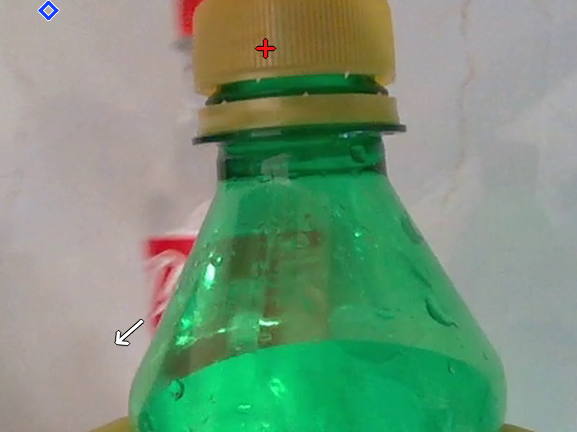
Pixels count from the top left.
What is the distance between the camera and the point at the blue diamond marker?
28.7 centimetres
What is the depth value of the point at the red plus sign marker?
7.5 centimetres
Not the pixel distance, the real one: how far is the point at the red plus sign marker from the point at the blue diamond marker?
25.4 centimetres
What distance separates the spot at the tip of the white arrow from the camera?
27.2 centimetres
